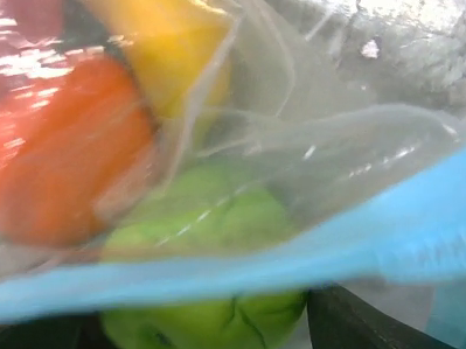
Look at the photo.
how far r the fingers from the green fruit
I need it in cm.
The straight-line distance between the gripper tips and the green fruit is 1.9 cm.

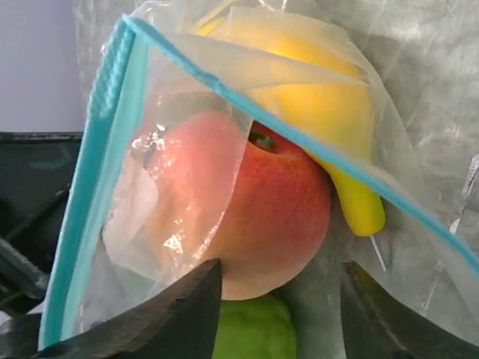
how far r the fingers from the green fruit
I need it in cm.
The straight-line distance between the gripper tips and the green fruit is 7.8 cm.

